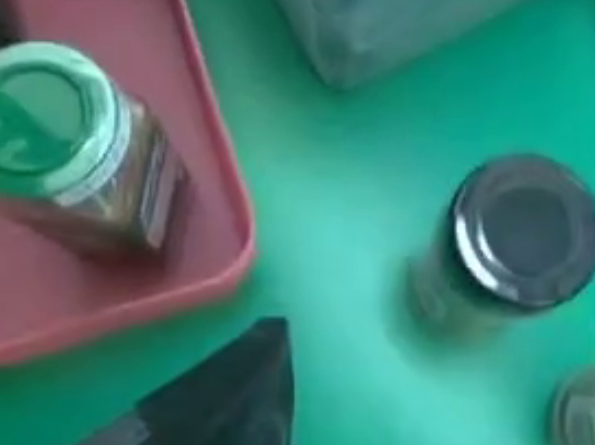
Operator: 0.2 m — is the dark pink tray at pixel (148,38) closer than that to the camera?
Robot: no
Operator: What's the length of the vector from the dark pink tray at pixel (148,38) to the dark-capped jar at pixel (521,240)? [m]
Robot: 0.201
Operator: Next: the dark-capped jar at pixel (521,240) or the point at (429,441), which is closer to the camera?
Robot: dark-capped jar at pixel (521,240)
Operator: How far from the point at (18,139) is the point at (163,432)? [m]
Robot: 0.147
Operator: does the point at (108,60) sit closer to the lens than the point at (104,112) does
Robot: no
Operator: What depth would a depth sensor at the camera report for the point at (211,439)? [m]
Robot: 0.069
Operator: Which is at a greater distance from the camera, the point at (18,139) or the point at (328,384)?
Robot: point at (328,384)
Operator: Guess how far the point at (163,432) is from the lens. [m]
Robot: 0.070
